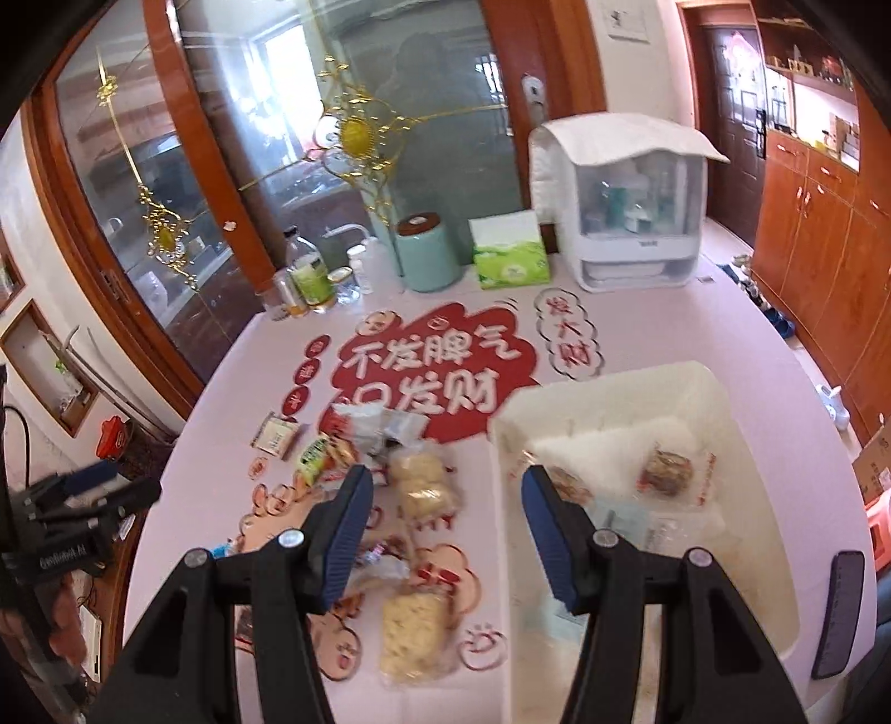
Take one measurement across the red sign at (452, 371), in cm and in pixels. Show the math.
Real size ≈ 28.9 cm
Opposite edges: (345, 397), (535, 352)
Size in pixels = √((535 − 345)² + (397 − 352)²) = 195 px
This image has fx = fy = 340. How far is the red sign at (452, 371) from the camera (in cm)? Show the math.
Depth = focal length × real size / size in pixels = 340 × 28.9 / 195 = 50.4 cm
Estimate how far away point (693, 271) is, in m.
0.48
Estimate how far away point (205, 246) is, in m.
0.71
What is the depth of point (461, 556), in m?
0.31
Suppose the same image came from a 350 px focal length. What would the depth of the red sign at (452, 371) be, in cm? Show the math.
Depth = focal length × real size / size in pixels = 350 × 28.9 / 195 = 51.9 cm
